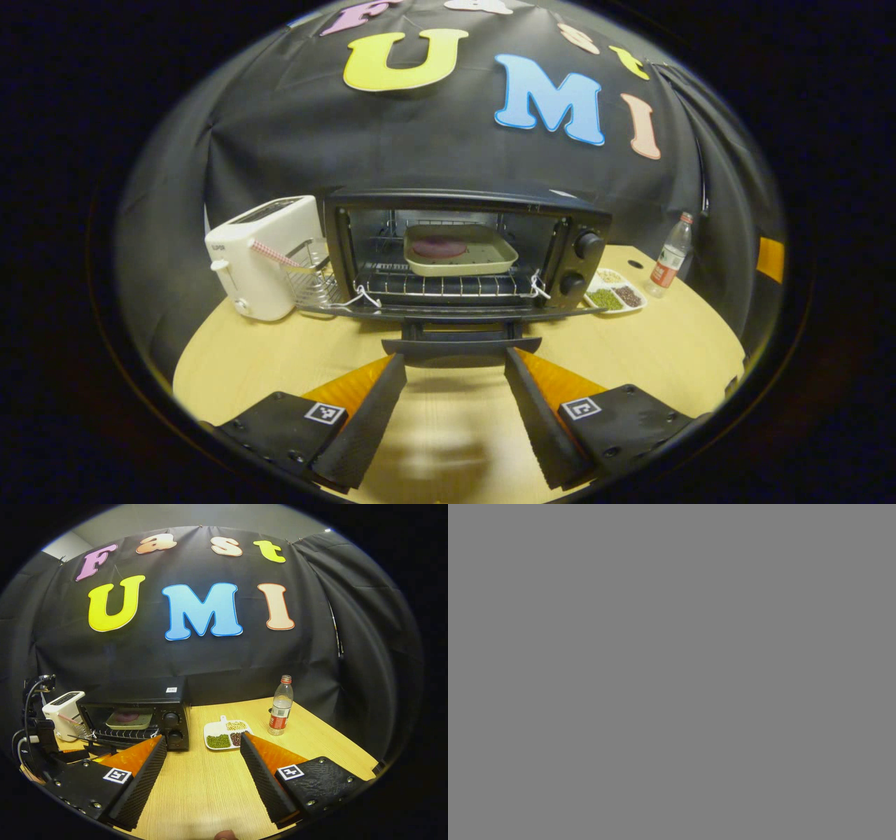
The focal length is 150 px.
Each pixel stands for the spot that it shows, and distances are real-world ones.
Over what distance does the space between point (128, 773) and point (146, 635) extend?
0.602m

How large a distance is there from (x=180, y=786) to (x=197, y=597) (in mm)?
741

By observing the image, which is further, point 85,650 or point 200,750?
point 85,650

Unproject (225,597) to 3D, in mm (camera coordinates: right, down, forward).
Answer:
(18, -372, 587)

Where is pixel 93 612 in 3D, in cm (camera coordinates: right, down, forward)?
(-59.2, -33.1, 44.2)

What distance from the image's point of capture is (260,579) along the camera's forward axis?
0.620m

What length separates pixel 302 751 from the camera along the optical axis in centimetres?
34.0

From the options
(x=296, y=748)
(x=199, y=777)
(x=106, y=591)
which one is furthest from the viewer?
(x=106, y=591)

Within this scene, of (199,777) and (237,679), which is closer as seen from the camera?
(199,777)

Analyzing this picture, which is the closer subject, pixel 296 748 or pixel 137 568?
pixel 296 748

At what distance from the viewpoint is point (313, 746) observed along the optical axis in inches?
13.80

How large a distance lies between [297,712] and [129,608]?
0.885 meters

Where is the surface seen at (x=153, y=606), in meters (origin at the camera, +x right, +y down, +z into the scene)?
(-0.286, -0.320, 0.523)

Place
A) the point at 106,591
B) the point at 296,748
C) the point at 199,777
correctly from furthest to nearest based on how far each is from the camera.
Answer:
the point at 106,591, the point at 296,748, the point at 199,777

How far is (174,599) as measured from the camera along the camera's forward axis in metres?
0.536

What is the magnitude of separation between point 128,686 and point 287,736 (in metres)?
0.578

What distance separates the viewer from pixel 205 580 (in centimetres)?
55.8

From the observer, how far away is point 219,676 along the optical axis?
64.2 centimetres

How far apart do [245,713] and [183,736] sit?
0.319m

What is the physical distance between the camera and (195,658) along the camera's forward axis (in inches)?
23.80

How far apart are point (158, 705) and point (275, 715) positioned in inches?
13.43

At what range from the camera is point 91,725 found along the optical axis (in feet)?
0.968

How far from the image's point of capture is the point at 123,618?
1.624 feet
